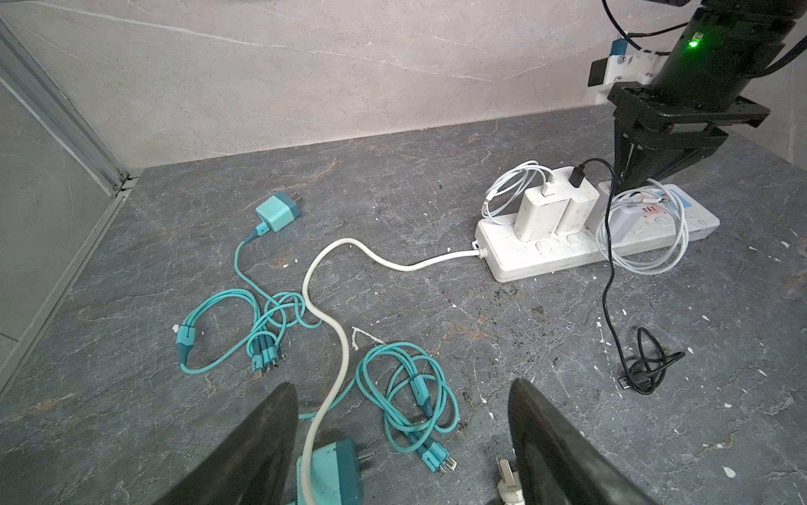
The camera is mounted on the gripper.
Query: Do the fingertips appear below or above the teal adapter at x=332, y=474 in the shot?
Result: Above
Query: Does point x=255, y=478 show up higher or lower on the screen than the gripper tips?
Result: Lower
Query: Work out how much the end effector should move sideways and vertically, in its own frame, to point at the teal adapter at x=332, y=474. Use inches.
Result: Left 2.1 in, down 6.2 in
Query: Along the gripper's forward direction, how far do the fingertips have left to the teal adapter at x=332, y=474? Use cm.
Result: About 5.4 cm
